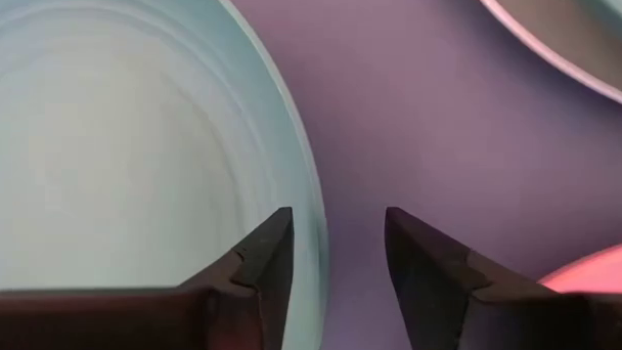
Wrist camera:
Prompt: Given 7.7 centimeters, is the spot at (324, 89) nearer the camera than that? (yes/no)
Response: No

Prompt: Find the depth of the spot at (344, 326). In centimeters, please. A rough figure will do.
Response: The depth is 14 centimeters.

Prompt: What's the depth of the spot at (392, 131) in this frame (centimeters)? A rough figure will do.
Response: 13 centimeters.

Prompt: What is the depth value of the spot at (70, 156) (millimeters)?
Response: Close to 158 millimeters.

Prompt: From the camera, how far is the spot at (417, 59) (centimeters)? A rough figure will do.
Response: I'd say 13 centimeters.

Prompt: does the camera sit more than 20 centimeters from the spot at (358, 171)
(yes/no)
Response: No

